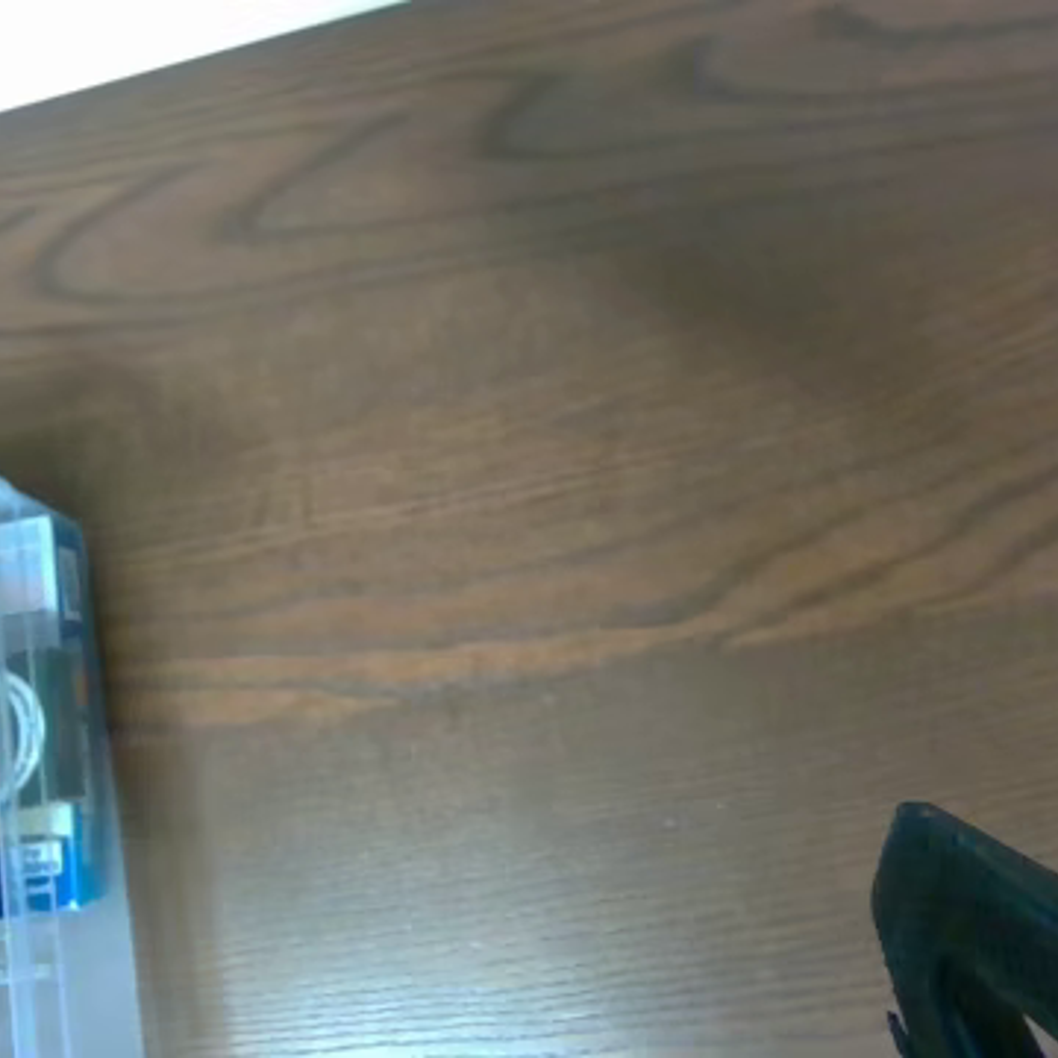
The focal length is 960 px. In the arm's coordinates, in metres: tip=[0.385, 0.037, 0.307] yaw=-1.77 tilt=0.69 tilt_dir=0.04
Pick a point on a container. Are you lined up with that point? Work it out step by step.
Container: at (30, 971)
Going straight down, the gripper lands at: (550, 788)
Error right in the image: about -0.209 m
Error up in the image: about -0.074 m
Image right, in the arm's axes = (cos(yaw), sin(yaw)) = (cos(-1.77), sin(-1.77)) = (-0.198, -0.980)
Image up, in the arm's axes = (-sin(yaw), cos(yaw)) = (0.980, -0.198)
Move = error right * image right + error up * image up = -0.209 * (-0.198, -0.980) + (-0.074) * (0.980, -0.198) = (-0.031, 0.219) m
Goal = tip + move = (0.385, 0.037) + (-0.031, 0.219) = (0.354, 0.256) m
Length of the move = sqrt((-0.031)^2 + 0.219^2) = 0.221 m
Lined up (within 0.02 m)? 0.221 >= 0.02, so no
